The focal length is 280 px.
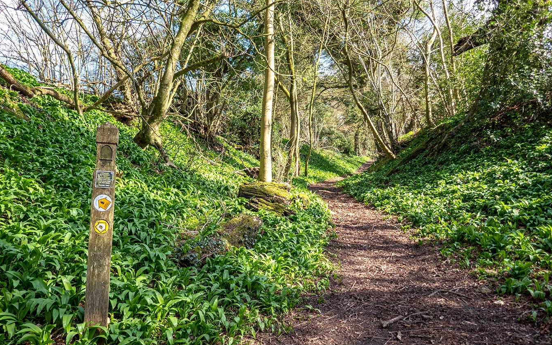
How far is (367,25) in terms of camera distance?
13.9 m

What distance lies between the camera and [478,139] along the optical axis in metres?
8.71

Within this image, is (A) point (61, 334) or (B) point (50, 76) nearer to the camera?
(A) point (61, 334)

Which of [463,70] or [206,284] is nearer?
[206,284]

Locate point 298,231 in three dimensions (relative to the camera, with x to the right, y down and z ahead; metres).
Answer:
(0.45, 1.16, 5.55)

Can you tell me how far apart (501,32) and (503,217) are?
263 inches

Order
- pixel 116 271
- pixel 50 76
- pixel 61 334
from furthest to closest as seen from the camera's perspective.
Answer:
1. pixel 50 76
2. pixel 116 271
3. pixel 61 334

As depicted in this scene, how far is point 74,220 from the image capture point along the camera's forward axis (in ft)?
12.8

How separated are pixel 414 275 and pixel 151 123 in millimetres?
6864

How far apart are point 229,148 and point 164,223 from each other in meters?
9.61

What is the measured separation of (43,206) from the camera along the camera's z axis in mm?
3930

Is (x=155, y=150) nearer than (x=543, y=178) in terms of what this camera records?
No

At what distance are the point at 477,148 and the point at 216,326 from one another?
8947 mm

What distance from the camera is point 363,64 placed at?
14.5 meters

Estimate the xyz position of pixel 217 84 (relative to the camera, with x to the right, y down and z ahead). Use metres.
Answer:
(-2.53, -3.81, 12.31)

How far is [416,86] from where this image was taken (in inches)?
742

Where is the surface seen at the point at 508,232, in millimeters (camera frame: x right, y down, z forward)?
(3447, 890, 4154)

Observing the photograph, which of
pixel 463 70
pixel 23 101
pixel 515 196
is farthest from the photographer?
pixel 463 70

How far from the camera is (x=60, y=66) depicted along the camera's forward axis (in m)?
13.4

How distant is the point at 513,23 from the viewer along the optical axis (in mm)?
7876

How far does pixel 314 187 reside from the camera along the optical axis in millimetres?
13479

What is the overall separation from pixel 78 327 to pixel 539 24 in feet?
37.0

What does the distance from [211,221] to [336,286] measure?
2385mm
